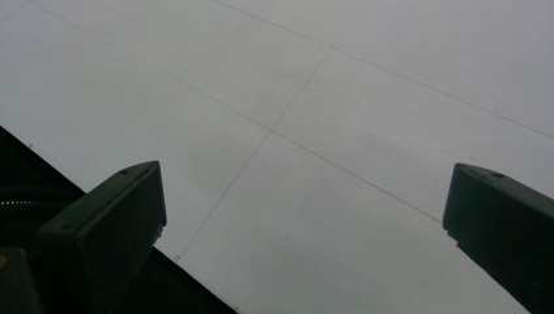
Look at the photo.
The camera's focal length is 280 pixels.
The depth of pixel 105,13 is 28 centimeters.
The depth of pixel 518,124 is 20 centimeters.
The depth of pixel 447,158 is 19 centimeters.
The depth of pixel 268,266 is 17 centimeters.
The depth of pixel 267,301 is 16 centimeters.
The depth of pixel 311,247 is 17 centimeters.
